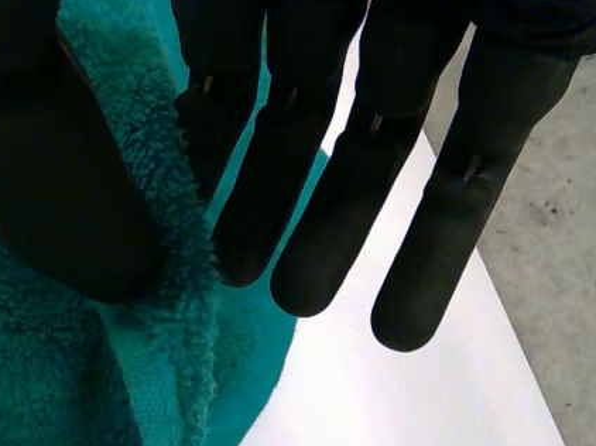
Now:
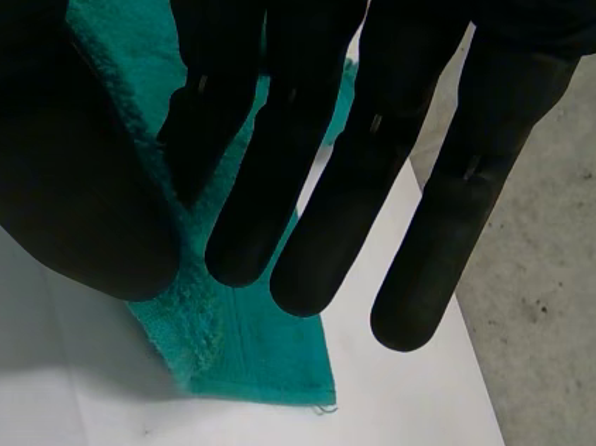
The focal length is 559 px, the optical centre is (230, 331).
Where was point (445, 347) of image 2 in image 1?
hidden
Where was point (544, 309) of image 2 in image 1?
[554, 210]
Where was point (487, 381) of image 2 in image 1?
[501, 294]
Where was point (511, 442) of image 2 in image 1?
[532, 353]
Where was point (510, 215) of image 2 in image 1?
hidden
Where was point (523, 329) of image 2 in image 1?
[533, 234]
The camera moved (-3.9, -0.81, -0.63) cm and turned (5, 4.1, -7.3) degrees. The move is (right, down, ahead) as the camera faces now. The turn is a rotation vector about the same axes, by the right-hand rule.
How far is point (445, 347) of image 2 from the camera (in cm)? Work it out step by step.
In image 1: hidden, so can't triangulate
Estimated depth ≈ 50.0 cm
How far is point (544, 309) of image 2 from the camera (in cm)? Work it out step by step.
In image 1: (554, 210)
Lens distortion: small
Without the rotation = (554, 210) rotated by (-5, -4.1, 7.3) degrees = (508, 301)
Shift in x = 508 − 544 = -36 px
Pixels from centre = 508 − 230 = 278 px
Depth = (focal length × move right − pixels from centre × move ahead) ÷ shift = (559 × (-3.9) − 278 × (-0.63)) ÷ (-36) = (-2180.1 − (-175.14)) ÷ (-36) = -2004.96 ÷ (-36) = 55.7 cm
